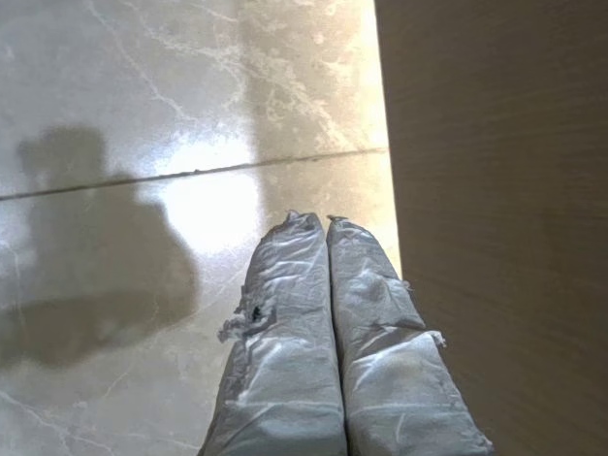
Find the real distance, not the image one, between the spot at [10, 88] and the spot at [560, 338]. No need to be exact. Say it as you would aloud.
five hundred fifty-five millimetres
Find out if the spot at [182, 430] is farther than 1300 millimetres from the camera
no
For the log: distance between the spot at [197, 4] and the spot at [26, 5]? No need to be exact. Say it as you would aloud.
one hundred sixty-eight millimetres
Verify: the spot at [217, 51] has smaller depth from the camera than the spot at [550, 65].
no
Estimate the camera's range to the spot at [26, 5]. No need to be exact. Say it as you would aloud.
six hundred twenty-one millimetres
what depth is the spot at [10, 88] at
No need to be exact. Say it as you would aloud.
six hundred twenty-one millimetres
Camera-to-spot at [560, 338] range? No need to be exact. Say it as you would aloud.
three hundred fifteen millimetres
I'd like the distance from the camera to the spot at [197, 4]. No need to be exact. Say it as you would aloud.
six hundred sixty-one millimetres
